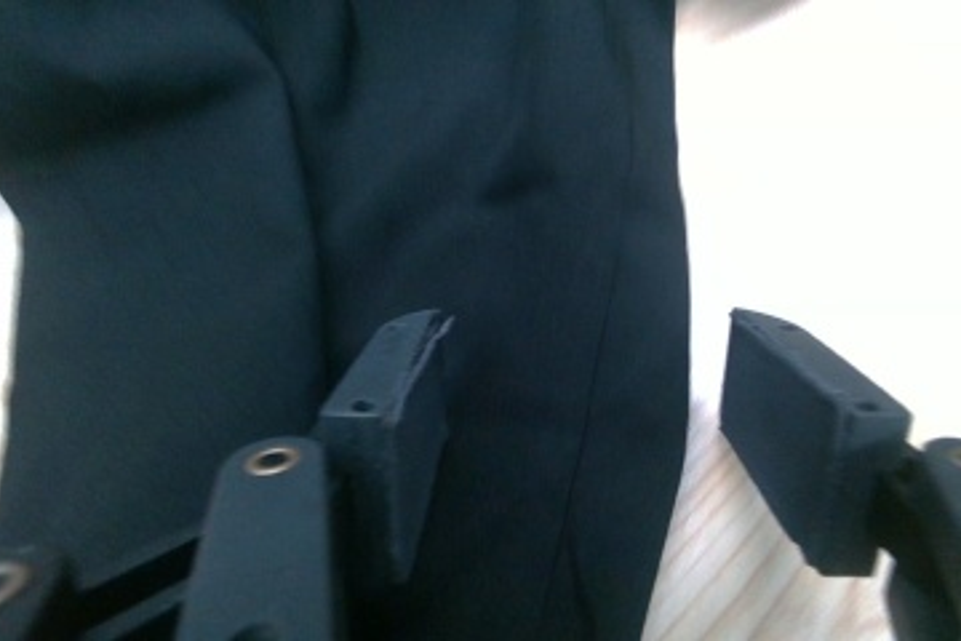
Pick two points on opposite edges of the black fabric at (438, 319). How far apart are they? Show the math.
True size: about 12.7 cm
Endpoints: (20, 319), (687, 319)
Size in the image = 687 - 20 = 667 px
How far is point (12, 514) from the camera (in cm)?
9.1
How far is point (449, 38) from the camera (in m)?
0.172
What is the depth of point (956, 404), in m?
0.113
